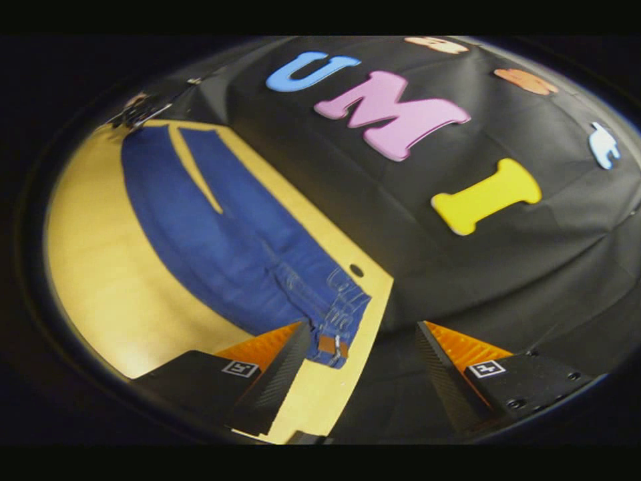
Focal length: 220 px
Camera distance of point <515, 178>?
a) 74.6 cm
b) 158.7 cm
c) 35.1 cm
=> c
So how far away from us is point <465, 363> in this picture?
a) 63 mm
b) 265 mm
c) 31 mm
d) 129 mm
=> a
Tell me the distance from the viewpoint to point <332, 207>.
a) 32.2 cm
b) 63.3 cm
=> b
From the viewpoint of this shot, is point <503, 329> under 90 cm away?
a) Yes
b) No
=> a
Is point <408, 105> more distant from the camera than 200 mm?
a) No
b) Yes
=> b
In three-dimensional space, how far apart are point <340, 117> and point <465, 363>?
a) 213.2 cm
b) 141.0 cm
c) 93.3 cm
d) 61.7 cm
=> d
